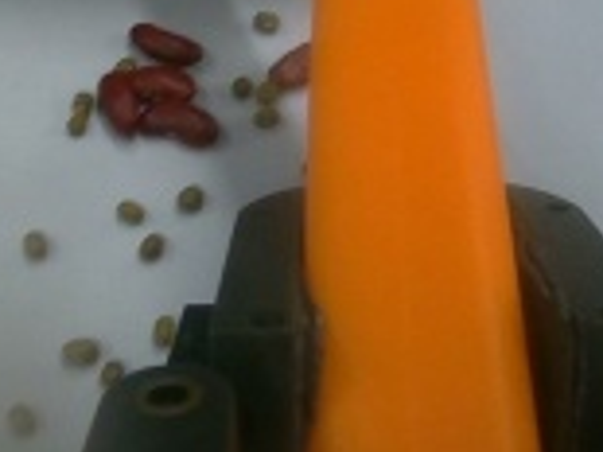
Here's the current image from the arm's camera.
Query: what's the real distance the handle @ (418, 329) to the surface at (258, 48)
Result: about 121 millimeters
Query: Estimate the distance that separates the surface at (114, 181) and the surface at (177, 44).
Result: about 35 millimeters
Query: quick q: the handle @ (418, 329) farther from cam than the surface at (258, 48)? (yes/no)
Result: no
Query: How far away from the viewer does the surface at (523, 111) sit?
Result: about 186 millimeters
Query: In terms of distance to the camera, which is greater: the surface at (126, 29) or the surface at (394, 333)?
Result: the surface at (126, 29)
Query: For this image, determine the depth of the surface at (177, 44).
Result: about 181 millimeters
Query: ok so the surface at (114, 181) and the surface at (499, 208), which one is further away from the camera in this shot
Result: the surface at (114, 181)
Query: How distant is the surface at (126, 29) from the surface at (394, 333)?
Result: about 130 millimeters
